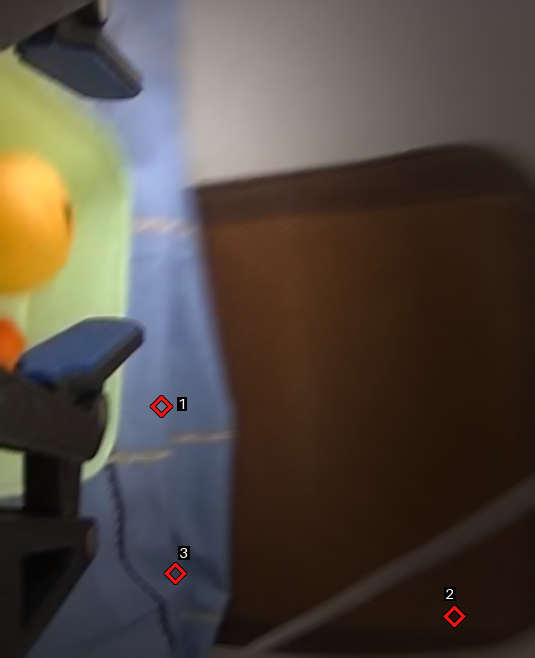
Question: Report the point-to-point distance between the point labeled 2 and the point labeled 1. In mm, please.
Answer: 270 millimetres.

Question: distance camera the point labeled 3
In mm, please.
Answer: 406 millimetres.

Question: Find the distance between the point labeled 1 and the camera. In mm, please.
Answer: 407 millimetres.

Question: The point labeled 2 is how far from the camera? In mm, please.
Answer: 388 millimetres.

